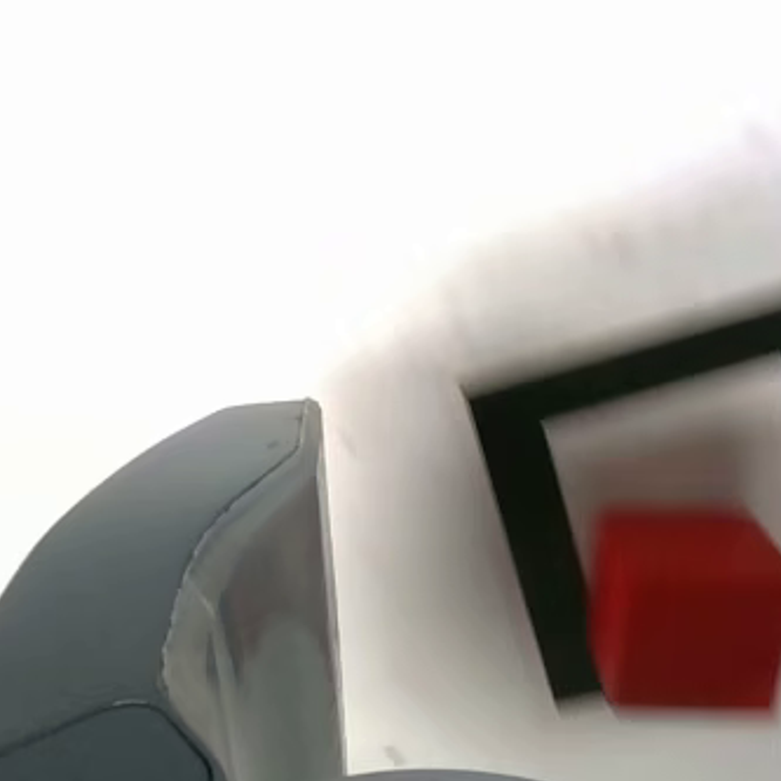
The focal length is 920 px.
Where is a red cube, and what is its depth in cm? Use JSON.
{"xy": [697, 606], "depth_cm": 21.4}
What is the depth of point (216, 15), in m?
0.211
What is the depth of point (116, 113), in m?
0.222
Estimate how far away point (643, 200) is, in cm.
21.7
